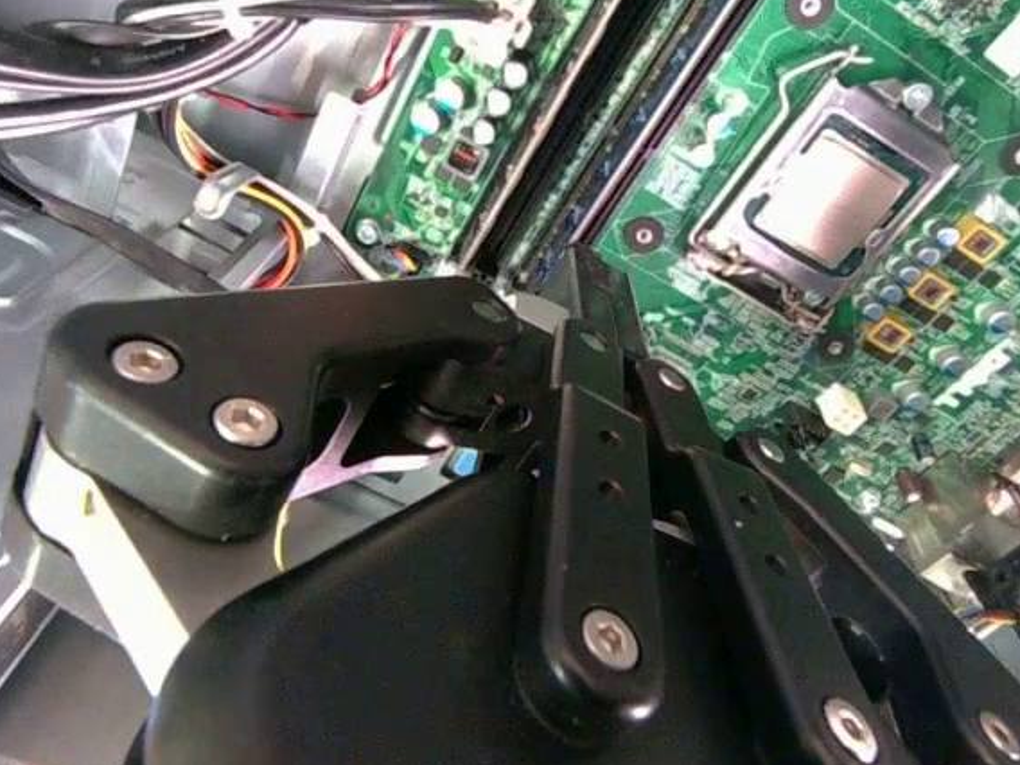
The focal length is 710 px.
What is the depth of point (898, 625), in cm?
9.6
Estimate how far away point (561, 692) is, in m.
0.061
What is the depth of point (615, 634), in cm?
6.6
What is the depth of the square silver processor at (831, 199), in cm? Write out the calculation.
True size ≈ 3.2 cm
Opposite edges: (798, 251), (863, 152)
Size in pixels = sqrt((863 - 798)^2 + (251 - 152)^2) = 118 px
Depth = focal length * true size / size in pixels = 710 * 3.2 / 118 = 19.3 cm
